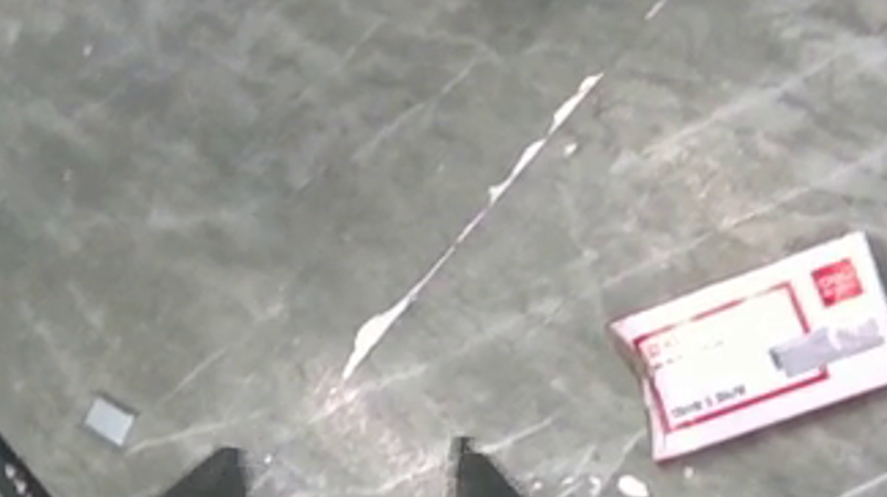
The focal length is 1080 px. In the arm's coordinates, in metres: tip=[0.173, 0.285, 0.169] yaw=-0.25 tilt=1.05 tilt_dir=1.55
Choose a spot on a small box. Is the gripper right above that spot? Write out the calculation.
Small box: pixel (792, 337)
Spot straight below the gripper: (587, 477)
Error right in the image ≈ 0.055 m
Error up in the image ≈ 0.035 m
Image right, in the arm's axes = (cos(yaw), sin(yaw)) = (cos(-0.25), sin(-0.25)) = (0.969, -0.247)
Image up, in the arm's axes = (-sin(yaw), cos(yaw)) = (0.247, 0.969)
Move = error right × image right + error up × image up = 0.055 × (0.969, -0.247) + 0.035 × (0.247, 0.969) = (0.062, 0.020) m
Goal = tip + move = (0.173, 0.285) + (0.062, 0.020) = (0.235, 0.305) m
Length of the move = √(0.062² + 0.020²) = 0.065 m
Lined up (within 0.02 m)? 0.065 ≥ 0.02, so no
